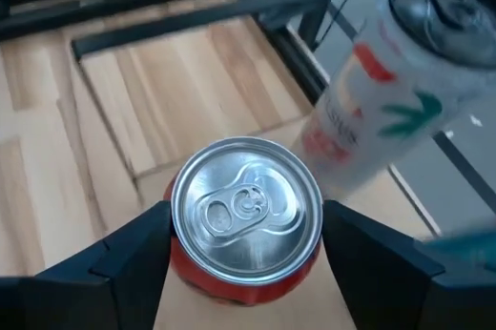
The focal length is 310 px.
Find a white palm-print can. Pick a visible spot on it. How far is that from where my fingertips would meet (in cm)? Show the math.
Where the fingertips would meet: pixel (251, 213), depth ≈ 10.9 cm
White palm-print can: pixel (377, 92), depth ≈ 12.5 cm
Ahead = object depth − fingertip depth = 12.5 − 10.9 = 1.6 cm
Right of the fingertips ≈ 5.3 cm
Down from the fingertips ≈ -4.6 cm
Straight-line distance = √(ahead² + right² + down²) = √(1.6² + 5.3² + (-4.6)²) = 7.2 cm
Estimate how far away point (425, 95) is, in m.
0.112
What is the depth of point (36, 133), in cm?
30.0
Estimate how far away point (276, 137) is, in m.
0.261
